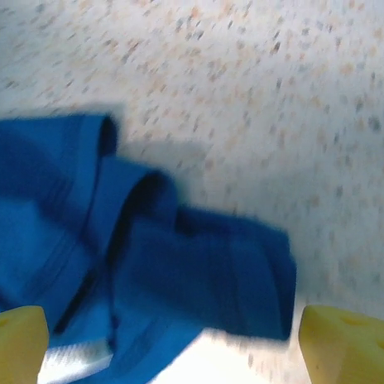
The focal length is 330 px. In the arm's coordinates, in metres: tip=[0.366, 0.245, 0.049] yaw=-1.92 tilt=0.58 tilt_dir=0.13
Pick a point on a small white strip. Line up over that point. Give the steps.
Small white strip: at (70, 364)
Spot straight below the gripper: (184, 309)
Offset right in the picture ≈ -0.047 m
Offset up in the picture ≈ -0.026 m
Picture right, in the arm's axes = (cos(yaw), sin(yaw)) = (cos(-1.92), sin(-1.92)) = (-0.342, -0.940)
Picture up, in the arm's axes = (-sin(yaw), cos(yaw)) = (0.940, -0.342)
Move = offset right × picture right + offset up × picture up = -0.047 × (-0.342, -0.940) + (-0.026) × (0.940, -0.342) = (-0.008, 0.053) m
Target = tip + move = (0.366, 0.245) + (-0.008, 0.053) = (0.358, 0.298) m
Length of the move = √((-0.008)² + 0.053²) = 0.054 m
Lined up to begin with (within 0.02 m)? 0.054 ≥ 0.02, so no
